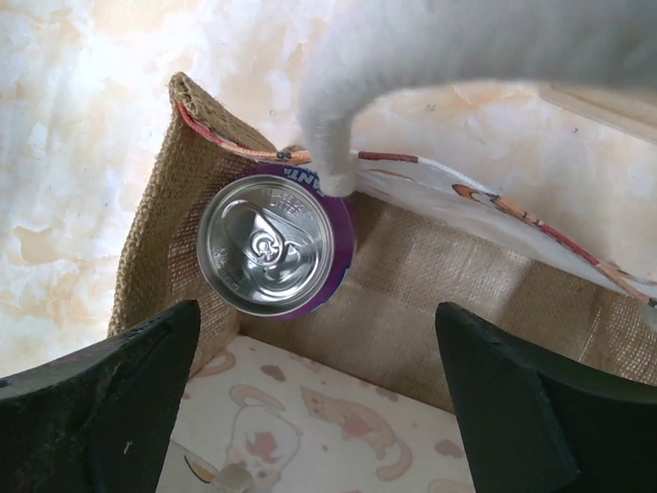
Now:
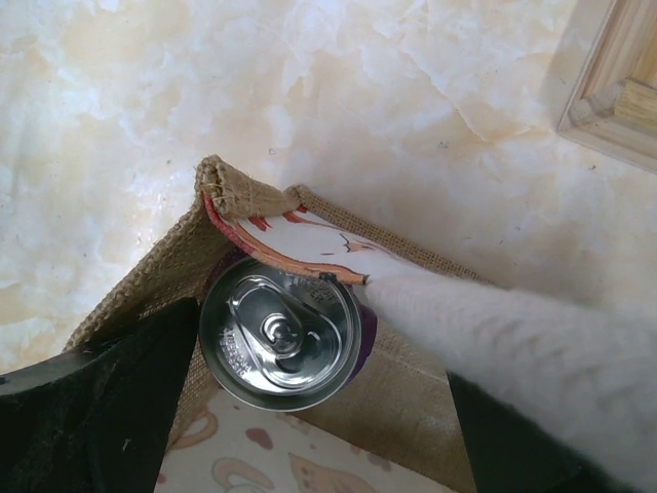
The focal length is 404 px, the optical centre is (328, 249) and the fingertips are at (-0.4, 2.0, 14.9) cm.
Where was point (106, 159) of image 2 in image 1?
[126, 119]
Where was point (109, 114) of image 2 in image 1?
[130, 78]
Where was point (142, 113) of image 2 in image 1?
[158, 77]
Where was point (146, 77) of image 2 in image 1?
[163, 44]
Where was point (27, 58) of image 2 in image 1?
[62, 28]
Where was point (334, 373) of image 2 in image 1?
[313, 280]
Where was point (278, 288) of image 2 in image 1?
[261, 208]
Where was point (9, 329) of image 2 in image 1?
[41, 269]
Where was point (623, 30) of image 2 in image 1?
out of view
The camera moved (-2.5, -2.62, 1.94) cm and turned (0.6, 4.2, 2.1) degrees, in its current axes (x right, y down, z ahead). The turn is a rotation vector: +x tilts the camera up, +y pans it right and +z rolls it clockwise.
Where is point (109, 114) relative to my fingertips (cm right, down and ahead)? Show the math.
Same point in image 1: (130, 78)
Lens distortion: small
With the camera's turn undone = (130, 78) rotated by (-0.6, -4.2, -2.1) degrees = (86, 84)
Shift in y = 84 - 114 = -30 px
Pixels from centre = 84 - 249 = -165 px
Depth = (focal length * move down - pixels from centre * move ahead) / shift = (404 * (-2.62) - (-165) * 1.94) / (-30) = (-1058.48 - (-320.1)) / (-30) = -738.38 / (-30) = 24.6 cm
Right of the camera ≈ -13.5 cm
Down from the camera ≈ -8.4 cm
Offset = (right, down, depth) - fingertips = (-13.5, -8.4, 24.6) - (-0.4, 2.0, 14.9) = (-13.1, -10.4, 9.7) cm
Between the fingers? no
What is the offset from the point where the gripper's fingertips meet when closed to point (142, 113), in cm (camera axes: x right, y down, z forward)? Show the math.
Same point in image 1: (158, 77)
Lens distortion: small
With the camera's turn undone = (158, 77) rotated by (-0.6, -4.2, -2.1) degrees = (116, 83)
Shift in y = 83 - 113 = -30 px
Pixels from centre = 83 - 249 = -166 px
Depth = (focal length * move down - pixels from centre * move ahead) / shift = (404 * (-2.62) - (-166) * 1.94) / (-30) = (-1058.48 - (-322.04)) / (-30) = -736.44 / (-30) = 24.5 cm
Right of the camera ≈ -11.5 cm
Down from the camera ≈ -8.4 cm
Offset = (right, down, depth) - fingertips = (-11.5, -8.4, 24.5) - (-0.4, 2.0, 14.9) = (-11.1, -10.4, 9.6) cm
Between the fingers? no
